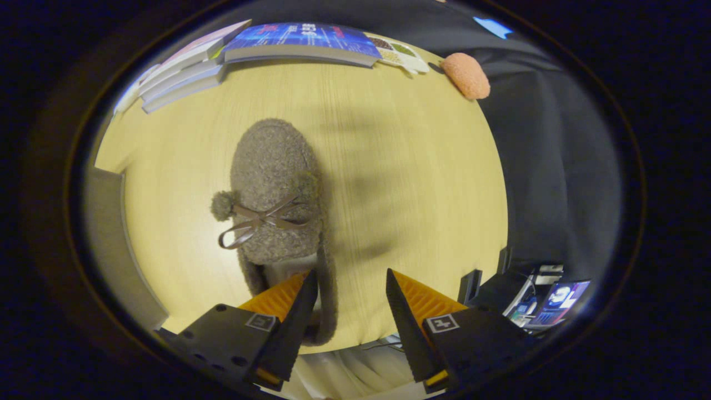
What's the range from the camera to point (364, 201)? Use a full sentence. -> The camera sees point (364, 201) at a depth of 0.217 m.
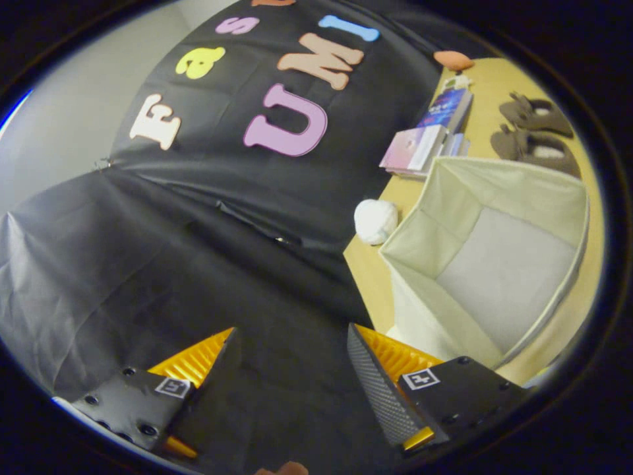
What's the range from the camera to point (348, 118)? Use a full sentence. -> The camera sees point (348, 118) at a depth of 0.745 m.
